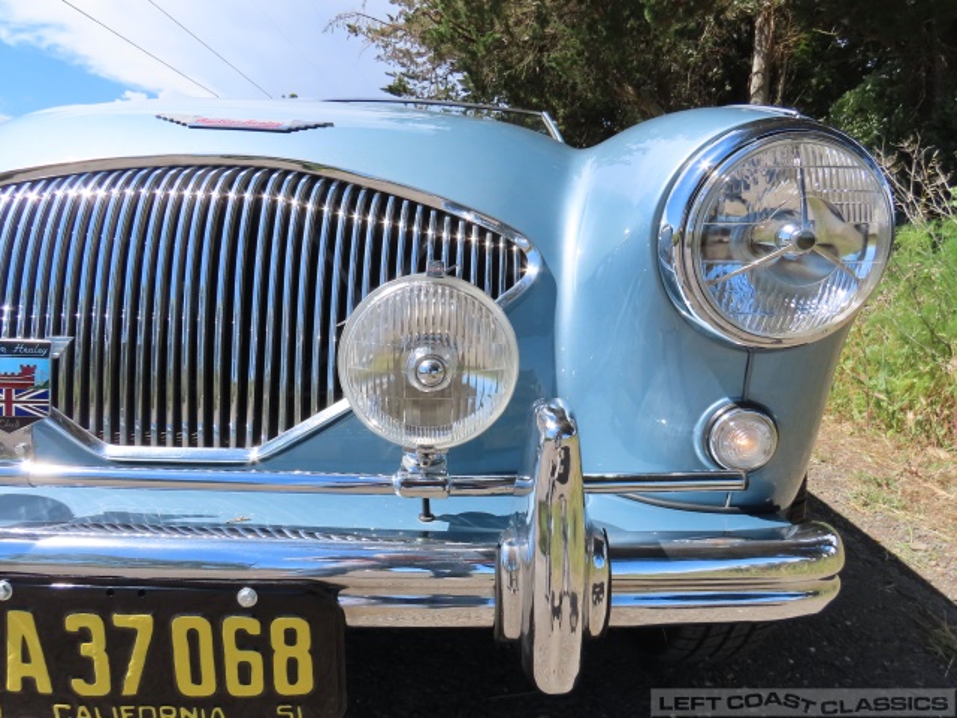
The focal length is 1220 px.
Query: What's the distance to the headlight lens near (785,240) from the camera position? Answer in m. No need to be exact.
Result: 0.94 metres
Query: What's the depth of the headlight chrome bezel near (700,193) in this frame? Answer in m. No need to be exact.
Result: 0.95 metres
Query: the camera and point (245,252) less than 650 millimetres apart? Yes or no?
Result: no
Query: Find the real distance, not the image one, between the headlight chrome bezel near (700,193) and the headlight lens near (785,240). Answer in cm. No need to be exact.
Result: 7 centimetres
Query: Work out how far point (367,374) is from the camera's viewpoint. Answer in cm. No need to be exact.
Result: 87 centimetres
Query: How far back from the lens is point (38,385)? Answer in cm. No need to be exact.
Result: 96 centimetres
